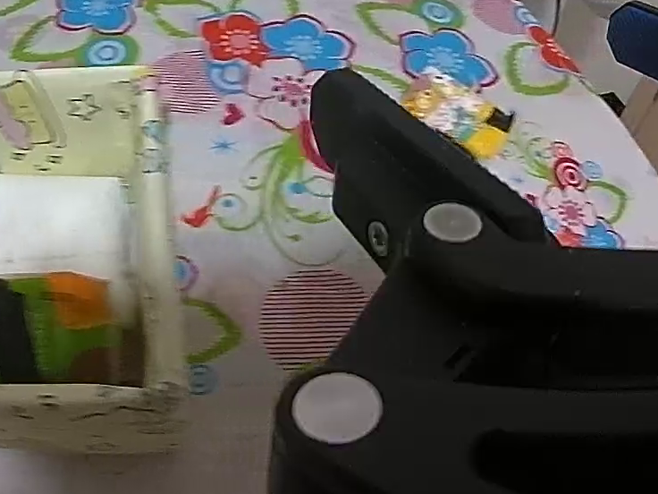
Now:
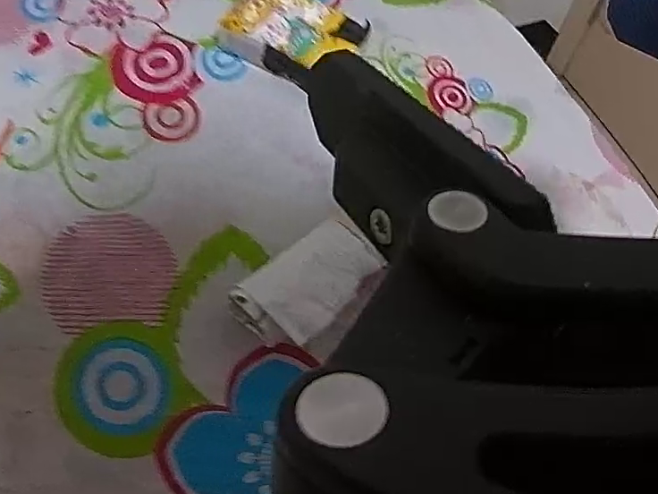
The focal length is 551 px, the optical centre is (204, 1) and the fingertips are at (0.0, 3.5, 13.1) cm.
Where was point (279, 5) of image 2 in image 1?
[444, 95]
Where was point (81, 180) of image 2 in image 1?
[287, 240]
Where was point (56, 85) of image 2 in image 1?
[254, 155]
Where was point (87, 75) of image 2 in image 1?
[280, 147]
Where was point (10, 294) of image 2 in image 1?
[231, 338]
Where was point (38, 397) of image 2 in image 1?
[262, 425]
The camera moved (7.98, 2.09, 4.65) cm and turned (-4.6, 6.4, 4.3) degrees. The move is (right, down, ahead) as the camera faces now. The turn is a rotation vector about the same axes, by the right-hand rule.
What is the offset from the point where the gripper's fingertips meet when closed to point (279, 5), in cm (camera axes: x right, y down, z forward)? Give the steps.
Match in image 1: (444, 95)
Lens distortion: too large to triangulate
Depth ≈ 30.7 cm
Right of the camera = (x − centre x) × depth / focal length = (279 − 204) × 30.7 / 551 = 4.2 cm
Down from the camera = (y − centre y) × depth / focal length = (5 − 1) × 30.7 / 551 = 0.2 cm
Offset = (right, down, depth) − fingertips = (4.2, 0.2, 30.7) − (0.0, 3.5, 13.1) = (4.2, -3.3, 17.6) cm
If I closed now, would that point be between the fingertips? no
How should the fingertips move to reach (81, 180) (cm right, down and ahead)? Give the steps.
Match in image 1: (287, 240)
Lens distortion: too large to triangulate
Depth ≈ 24.5 cm
Right of the camera ≈ -5.8 cm
Down from the camera ≈ 8.4 cm
Offset = (right, down, depth) − fingertips = (-5.8, 8.4, 24.5) − (0.0, 3.5, 13.1) = (-5.8, 4.9, 11.4) cm
If I closed now, would that point be between the fingertips? no
